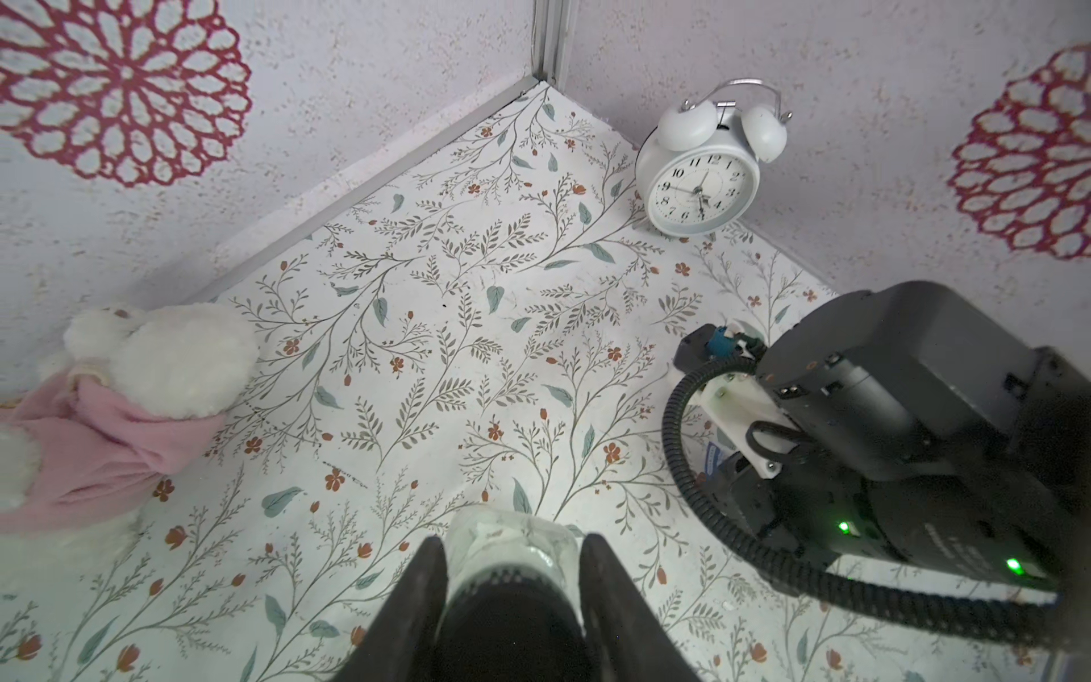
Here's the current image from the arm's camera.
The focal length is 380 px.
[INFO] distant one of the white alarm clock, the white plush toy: the white alarm clock
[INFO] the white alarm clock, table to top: 124mm
